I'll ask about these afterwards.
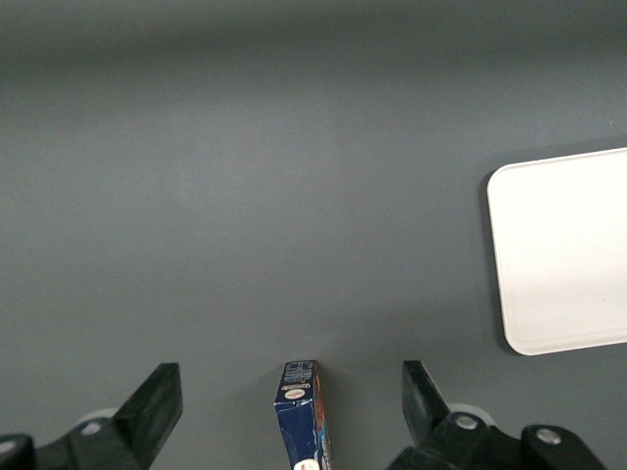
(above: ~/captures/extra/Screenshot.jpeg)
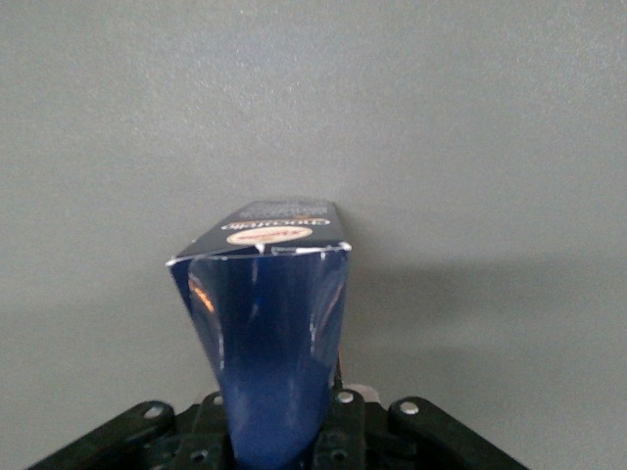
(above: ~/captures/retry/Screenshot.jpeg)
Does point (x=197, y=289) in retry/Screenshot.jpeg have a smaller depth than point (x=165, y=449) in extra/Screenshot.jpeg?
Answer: yes
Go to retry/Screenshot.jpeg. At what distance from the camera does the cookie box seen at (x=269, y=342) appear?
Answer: 8.4 cm
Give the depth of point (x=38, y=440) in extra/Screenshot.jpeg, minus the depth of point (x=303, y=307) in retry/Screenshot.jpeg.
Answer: 38.4 cm
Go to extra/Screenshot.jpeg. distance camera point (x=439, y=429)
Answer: 10.0 cm
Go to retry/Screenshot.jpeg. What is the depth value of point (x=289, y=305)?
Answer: 8.3 cm
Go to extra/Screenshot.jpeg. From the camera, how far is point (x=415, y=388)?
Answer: 12.4 cm
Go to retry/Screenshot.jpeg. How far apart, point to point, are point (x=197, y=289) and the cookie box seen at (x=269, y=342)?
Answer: 2.0 cm
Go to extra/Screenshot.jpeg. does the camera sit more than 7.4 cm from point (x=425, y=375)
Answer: yes
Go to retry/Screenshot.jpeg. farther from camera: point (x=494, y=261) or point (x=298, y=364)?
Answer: point (x=494, y=261)
